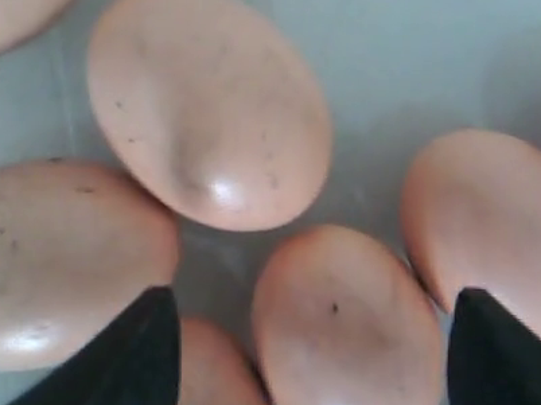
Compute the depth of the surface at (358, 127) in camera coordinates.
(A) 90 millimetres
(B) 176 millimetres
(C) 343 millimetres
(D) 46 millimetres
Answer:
B
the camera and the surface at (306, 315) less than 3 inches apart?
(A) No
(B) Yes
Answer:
A
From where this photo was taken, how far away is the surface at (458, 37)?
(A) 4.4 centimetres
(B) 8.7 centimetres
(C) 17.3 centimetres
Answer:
C
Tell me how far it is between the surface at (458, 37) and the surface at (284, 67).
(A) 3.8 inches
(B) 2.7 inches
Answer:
B
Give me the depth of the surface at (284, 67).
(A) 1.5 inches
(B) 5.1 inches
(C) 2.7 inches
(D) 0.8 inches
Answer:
B
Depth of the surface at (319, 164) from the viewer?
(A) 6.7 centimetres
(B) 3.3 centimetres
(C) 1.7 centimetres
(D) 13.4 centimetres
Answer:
D
